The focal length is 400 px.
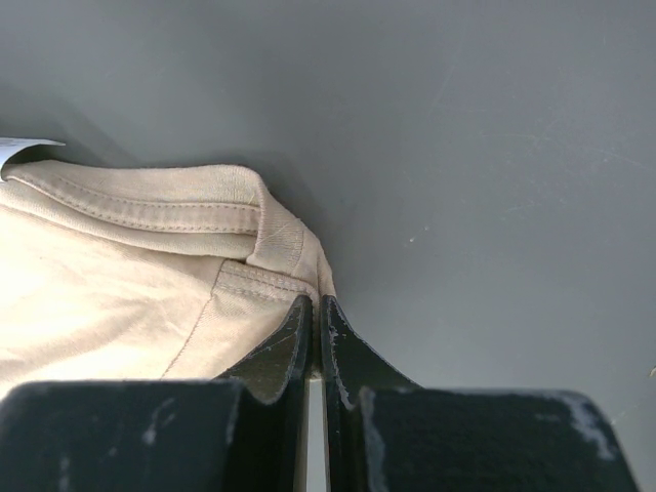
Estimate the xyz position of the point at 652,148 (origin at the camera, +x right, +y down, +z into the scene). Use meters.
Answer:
(0.098, -0.031, 0.120)

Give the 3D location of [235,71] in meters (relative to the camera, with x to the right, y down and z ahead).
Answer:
(-0.031, -0.060, 0.134)

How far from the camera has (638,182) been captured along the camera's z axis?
0.407ft

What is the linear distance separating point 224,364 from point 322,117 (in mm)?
103

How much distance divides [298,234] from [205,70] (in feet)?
0.21

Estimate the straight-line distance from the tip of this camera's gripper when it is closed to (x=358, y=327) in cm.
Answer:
2.2

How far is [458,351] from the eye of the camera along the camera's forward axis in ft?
0.51

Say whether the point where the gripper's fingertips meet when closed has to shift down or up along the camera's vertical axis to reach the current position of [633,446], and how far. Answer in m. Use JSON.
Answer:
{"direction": "down", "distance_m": 0.057}

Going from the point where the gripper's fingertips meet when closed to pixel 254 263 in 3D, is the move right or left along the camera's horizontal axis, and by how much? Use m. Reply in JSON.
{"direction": "left", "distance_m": 0.023}

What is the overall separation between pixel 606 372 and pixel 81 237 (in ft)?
0.66

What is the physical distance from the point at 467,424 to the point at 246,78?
0.13m

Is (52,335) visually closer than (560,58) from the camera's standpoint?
No

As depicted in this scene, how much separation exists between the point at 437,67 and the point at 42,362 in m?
0.20

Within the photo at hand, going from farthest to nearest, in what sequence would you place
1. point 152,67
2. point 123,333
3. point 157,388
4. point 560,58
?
point 123,333 → point 152,67 → point 560,58 → point 157,388

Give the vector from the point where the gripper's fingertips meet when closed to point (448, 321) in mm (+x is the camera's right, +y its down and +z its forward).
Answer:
(49, 7, 3)

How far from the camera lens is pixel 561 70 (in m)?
0.12

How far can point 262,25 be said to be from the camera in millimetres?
128

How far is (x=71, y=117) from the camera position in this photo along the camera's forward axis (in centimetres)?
15.1

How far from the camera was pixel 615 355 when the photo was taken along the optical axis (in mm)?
145

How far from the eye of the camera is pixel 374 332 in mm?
160

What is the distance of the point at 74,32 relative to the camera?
140mm

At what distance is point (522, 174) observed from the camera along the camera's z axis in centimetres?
12.9

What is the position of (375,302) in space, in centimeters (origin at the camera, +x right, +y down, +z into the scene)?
(1.8, 2.1, 15.5)

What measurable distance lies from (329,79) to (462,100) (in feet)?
0.14

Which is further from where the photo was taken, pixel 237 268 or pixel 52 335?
pixel 52 335

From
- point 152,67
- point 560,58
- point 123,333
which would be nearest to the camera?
point 560,58

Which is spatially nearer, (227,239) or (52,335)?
(227,239)
